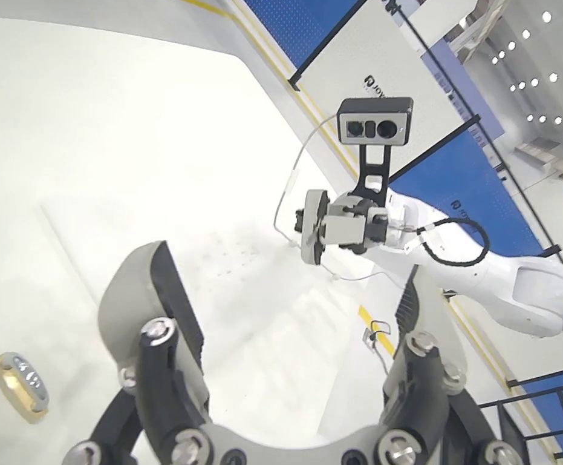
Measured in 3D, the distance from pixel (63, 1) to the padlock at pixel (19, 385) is 6.6 feet.
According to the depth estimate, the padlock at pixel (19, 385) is 0.5 feet from the camera.
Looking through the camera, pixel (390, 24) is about 8.5 feet away.
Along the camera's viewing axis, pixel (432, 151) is 9.3 feet out.
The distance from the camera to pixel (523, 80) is 18.8 feet.
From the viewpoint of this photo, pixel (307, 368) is 1.3 feet away.
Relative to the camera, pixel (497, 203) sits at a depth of 9.0 feet.
